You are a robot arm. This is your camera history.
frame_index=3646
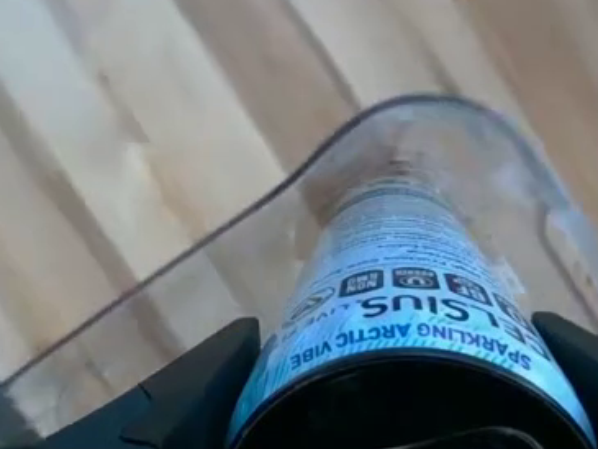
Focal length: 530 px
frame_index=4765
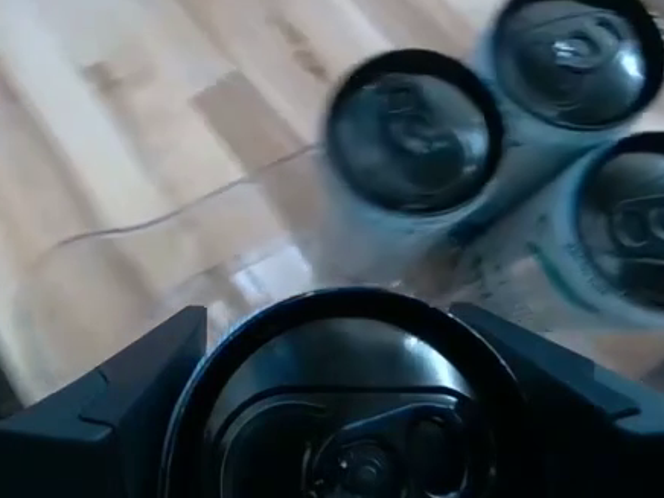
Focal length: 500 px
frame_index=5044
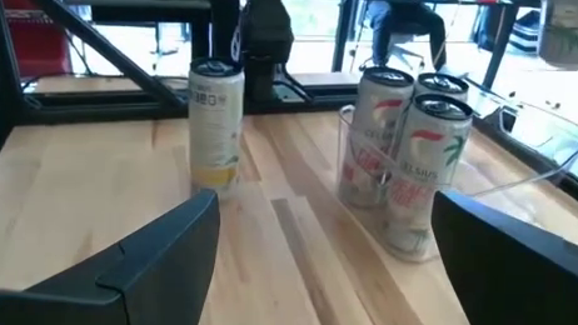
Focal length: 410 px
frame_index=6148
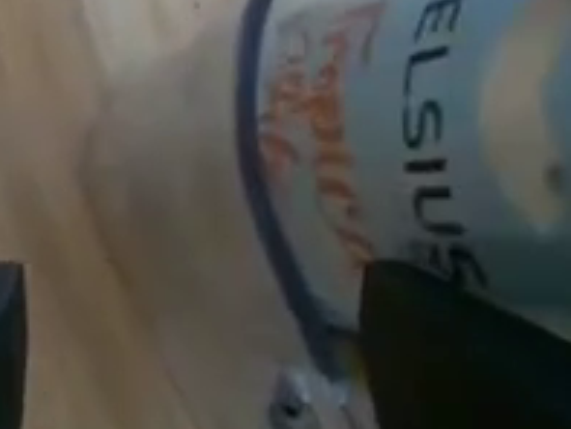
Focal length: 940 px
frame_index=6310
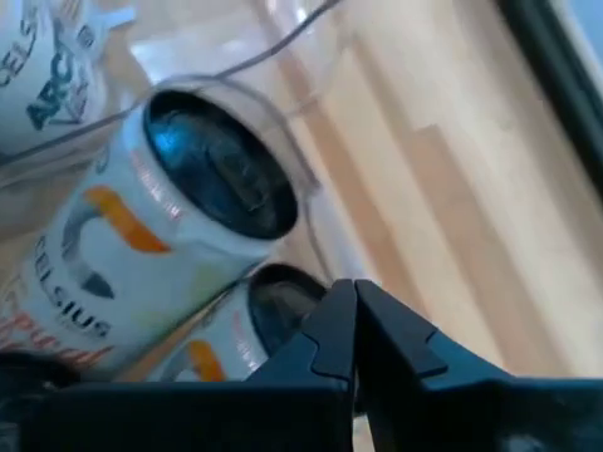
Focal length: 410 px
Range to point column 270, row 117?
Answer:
9.5 inches
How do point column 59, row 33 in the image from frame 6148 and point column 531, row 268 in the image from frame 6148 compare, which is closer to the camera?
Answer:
Point column 531, row 268 in the image from frame 6148
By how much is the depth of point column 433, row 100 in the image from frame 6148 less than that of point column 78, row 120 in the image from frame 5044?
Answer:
19.2 inches
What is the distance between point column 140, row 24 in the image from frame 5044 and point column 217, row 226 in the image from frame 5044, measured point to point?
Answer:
43.8 inches
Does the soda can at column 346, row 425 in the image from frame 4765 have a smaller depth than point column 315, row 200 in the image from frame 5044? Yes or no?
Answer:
Yes
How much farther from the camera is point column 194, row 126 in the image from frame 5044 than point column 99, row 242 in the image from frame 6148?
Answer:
9.0 inches
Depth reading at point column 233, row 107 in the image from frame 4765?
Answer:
12.6 inches
